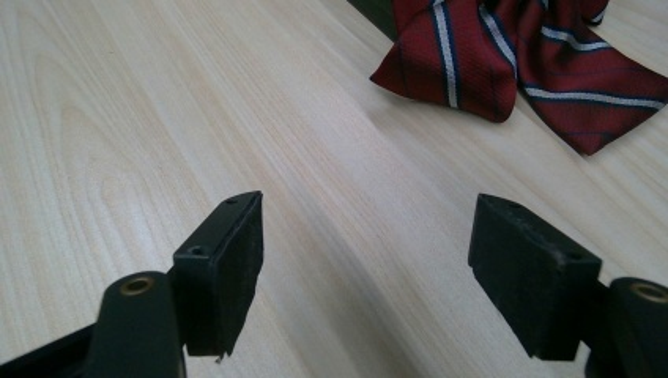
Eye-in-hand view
[INFO] distance between the spot at pixel x=621, y=289 and the spot at pixel x=309, y=181 (cm): 11.5
[INFO] distant one of the spot at pixel x=366, y=304, the spot at pixel x=621, y=289: spot at pixel x=366, y=304
[INFO] camera depth of the spot at pixel x=54, y=106 (cm): 17.5
[INFO] range the spot at pixel x=533, y=271 to the spot at pixel x=366, y=304 (cm): 7.4
[INFO] the spot at pixel x=309, y=181 observed depth (cm): 15.6
[INFO] point-to-point distance the spot at pixel x=380, y=355–the spot at pixel x=54, y=106 (cm): 19.8
[INFO] distance camera to the spot at pixel x=380, y=355 (cm): 12.8
[INFO] the spot at pixel x=533, y=271 distance to camera (cm): 7.4
